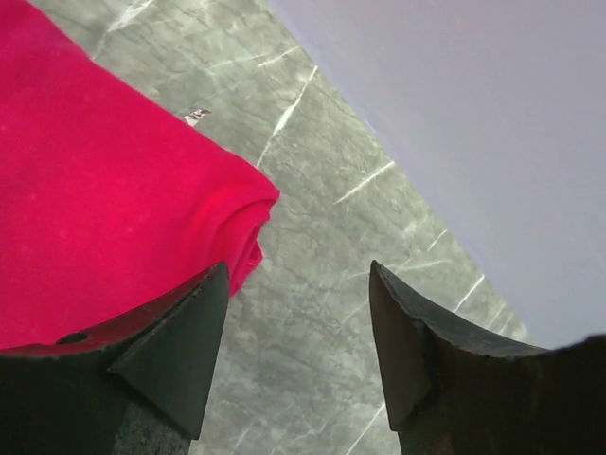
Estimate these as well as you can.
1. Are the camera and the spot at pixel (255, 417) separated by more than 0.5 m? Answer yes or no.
no
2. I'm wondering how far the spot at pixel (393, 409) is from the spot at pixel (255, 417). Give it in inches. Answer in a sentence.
The distance of the spot at pixel (255, 417) from the spot at pixel (393, 409) is about 5.8 in.
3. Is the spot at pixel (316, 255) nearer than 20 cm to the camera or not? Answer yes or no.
no
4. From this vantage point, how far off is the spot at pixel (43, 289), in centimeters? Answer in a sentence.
The spot at pixel (43, 289) has a depth from the camera of 15.2 cm.
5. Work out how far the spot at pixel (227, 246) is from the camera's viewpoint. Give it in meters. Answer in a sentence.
The spot at pixel (227, 246) appears at a camera distance of 0.178 m.
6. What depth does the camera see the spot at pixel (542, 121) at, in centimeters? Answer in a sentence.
The spot at pixel (542, 121) is at a depth of 20.6 cm.
